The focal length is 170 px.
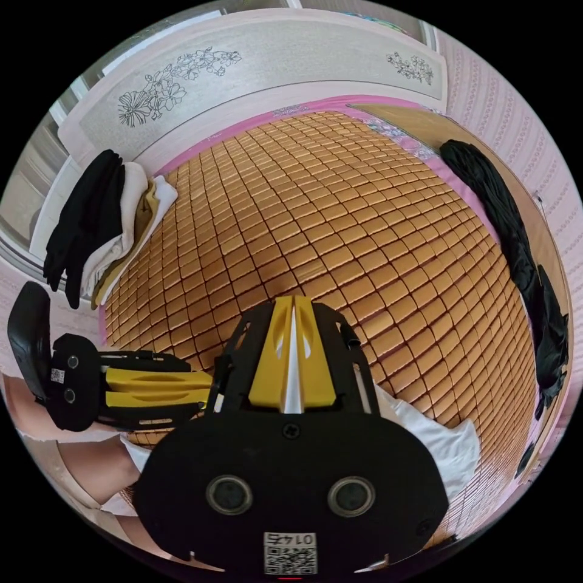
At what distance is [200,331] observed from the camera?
0.216 metres

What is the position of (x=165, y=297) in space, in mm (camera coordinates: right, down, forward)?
(-215, -1, 240)

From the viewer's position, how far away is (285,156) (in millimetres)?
300

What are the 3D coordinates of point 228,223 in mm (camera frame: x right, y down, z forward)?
(-110, -127, 262)

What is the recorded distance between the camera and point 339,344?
79 millimetres

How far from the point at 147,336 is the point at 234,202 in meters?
0.286

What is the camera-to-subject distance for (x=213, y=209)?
0.279 metres

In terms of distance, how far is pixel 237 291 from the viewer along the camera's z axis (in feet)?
0.735

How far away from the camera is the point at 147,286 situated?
25.5 cm

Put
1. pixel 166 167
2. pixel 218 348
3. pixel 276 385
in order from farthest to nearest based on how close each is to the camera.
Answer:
pixel 166 167
pixel 218 348
pixel 276 385

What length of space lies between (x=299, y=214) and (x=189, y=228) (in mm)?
210

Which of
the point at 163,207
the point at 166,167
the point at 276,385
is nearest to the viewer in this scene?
the point at 276,385

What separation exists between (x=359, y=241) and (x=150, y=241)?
42.4cm

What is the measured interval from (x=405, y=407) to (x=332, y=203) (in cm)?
29.8

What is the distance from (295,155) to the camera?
0.974ft

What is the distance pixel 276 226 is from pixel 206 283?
5.33 inches

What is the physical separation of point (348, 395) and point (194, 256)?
29.1cm

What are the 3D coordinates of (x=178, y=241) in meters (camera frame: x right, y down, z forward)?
(-0.216, -0.108, 0.271)

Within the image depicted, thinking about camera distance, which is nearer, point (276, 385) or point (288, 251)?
point (276, 385)

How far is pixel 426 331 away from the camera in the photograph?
176 mm

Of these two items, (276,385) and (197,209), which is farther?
(197,209)

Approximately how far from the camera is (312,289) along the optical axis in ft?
0.689

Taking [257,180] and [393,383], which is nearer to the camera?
[393,383]
